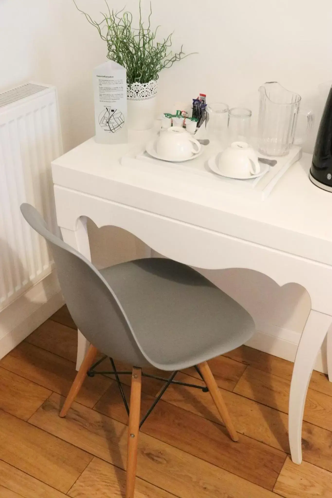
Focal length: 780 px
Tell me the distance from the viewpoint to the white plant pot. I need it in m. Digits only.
2.09
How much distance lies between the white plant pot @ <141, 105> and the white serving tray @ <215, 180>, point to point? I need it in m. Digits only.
0.36
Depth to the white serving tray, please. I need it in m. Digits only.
1.87
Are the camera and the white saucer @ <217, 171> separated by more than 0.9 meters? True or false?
True
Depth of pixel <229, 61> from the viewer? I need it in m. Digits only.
2.09
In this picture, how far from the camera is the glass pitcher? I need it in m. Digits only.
1.99
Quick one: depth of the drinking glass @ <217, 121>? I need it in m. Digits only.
2.07
